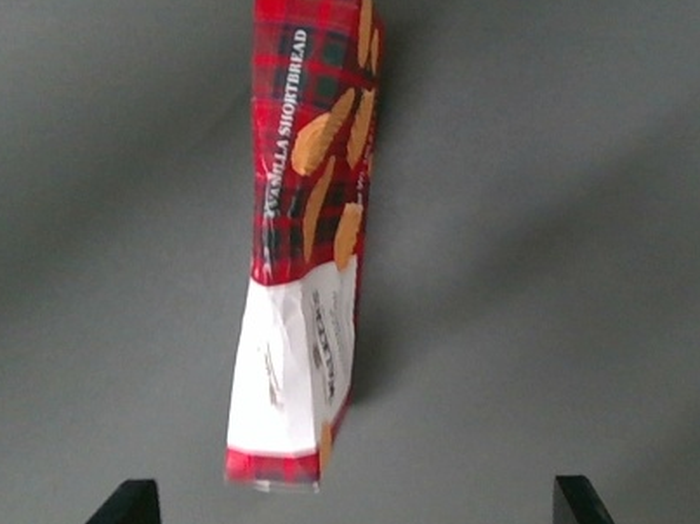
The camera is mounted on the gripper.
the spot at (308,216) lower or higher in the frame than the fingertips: higher
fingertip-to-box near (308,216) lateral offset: left: 27 mm
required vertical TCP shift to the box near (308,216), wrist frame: up: 53 mm
